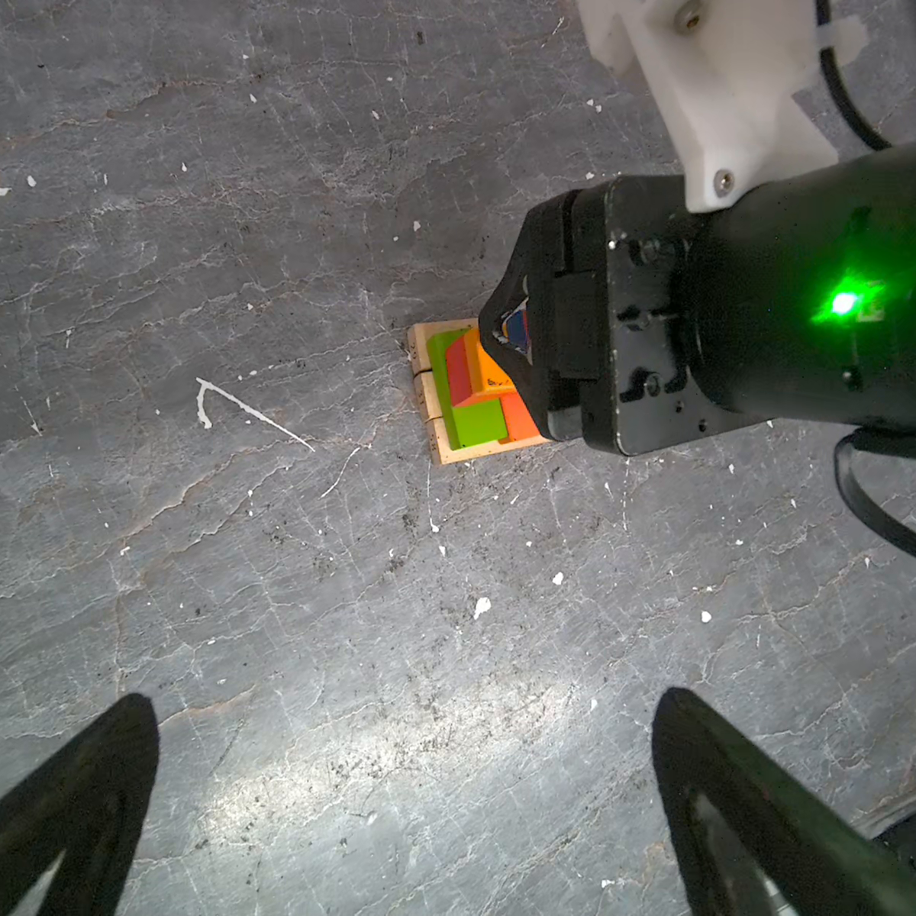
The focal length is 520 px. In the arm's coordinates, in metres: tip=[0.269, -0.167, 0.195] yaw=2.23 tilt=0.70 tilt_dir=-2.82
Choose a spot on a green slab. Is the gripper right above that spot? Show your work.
Green slab: pixel (472, 424)
Where the gripper would land: (307, 605)
Error right in the picture ≈ 0.081 m
Error up in the picture ≈ 0.089 m
Picture right, in the arm's axes = (cos(yaw), sin(yaw)) = (cos(2.23), sin(2.23)) = (-0.612, 0.790)
Picture up, in the arm's axes = (-sin(yaw), cos(yaw)) = (-0.790, -0.612)
Move = error right · picture right + error up · picture up = 0.081 · (-0.612, 0.790) + 0.089 · (-0.790, -0.612) = (-0.120, 0.010) m
Goal = tip + move = (0.269, -0.167) + (-0.120, 0.010) = (0.149, -0.157) m
Distance to move = √((-0.120)² + 0.010²) = 0.120 m
Lined up (within 0.02 m)? 0.120 ≥ 0.02, so no
